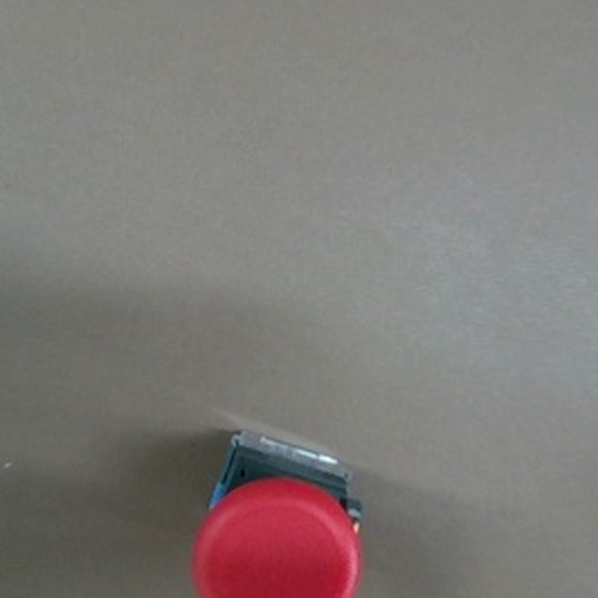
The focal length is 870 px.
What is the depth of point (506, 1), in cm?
26.8
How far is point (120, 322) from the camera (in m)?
0.265
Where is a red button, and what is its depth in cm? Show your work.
Position in the image: (277, 547)
Opposite edges: (194, 562), (360, 562)
Apparent size = 360 − 194 = 166 px
Real size ≈ 3.8 cm
Distance from the camera = focal length × real size ÷ apparent size = 870 × 3.8 ÷ 166 = 19.9 cm
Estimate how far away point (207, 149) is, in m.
0.264
